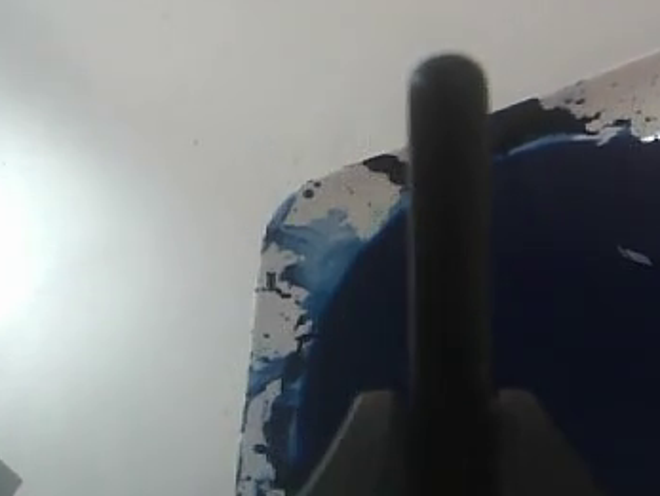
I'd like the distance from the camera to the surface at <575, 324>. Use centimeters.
34
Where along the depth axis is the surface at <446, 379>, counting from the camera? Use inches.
4
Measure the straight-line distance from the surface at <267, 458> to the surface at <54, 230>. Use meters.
0.27
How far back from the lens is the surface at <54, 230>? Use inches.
23
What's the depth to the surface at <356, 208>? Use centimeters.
42
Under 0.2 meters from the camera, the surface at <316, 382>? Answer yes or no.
no
